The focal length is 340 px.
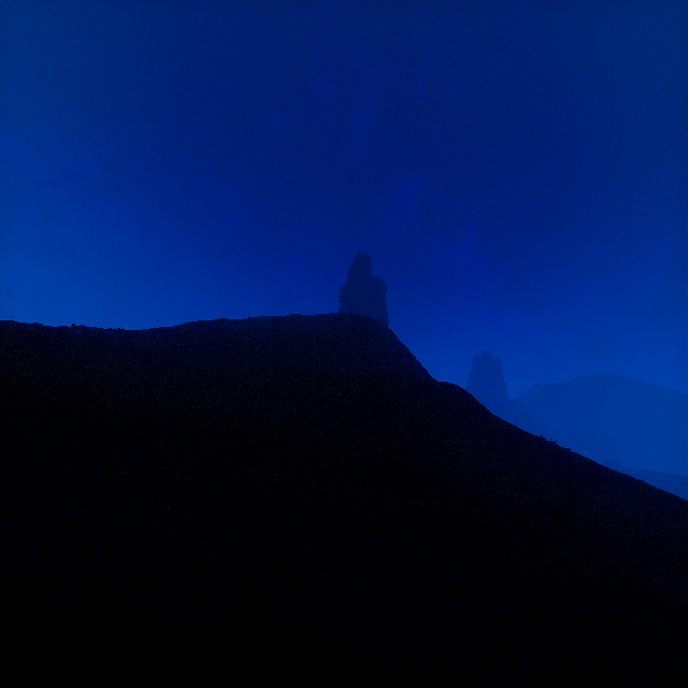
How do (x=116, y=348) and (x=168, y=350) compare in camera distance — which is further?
(x=168, y=350)

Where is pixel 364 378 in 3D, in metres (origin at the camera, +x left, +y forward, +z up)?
(-1.63, 26.75, -2.72)

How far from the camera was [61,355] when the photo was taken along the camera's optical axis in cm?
2095

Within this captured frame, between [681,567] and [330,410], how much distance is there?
1890cm

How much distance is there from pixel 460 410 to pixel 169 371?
2259cm

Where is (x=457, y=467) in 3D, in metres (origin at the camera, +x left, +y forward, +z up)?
(-7.21, 21.86, -7.82)

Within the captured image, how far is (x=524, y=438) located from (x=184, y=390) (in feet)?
85.0

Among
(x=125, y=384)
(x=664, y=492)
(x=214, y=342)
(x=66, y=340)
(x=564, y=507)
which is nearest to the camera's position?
(x=564, y=507)

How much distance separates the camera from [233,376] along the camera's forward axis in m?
27.1

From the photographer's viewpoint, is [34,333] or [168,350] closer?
[34,333]

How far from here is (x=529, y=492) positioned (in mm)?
19219

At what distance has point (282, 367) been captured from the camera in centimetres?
2933

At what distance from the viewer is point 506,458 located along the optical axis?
980 inches

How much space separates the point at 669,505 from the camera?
2325cm

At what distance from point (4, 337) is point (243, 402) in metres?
14.1

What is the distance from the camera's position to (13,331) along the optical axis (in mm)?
21328

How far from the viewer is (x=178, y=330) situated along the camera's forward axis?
37.3 metres

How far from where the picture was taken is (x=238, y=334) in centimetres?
3828

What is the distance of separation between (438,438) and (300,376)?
1134cm

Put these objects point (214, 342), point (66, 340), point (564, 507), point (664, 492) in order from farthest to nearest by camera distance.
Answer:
point (214, 342), point (664, 492), point (66, 340), point (564, 507)

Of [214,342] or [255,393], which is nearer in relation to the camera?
[255,393]

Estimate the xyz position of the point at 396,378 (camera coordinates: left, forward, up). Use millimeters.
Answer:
(-4158, 27438, -2787)

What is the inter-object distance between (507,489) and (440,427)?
5531mm
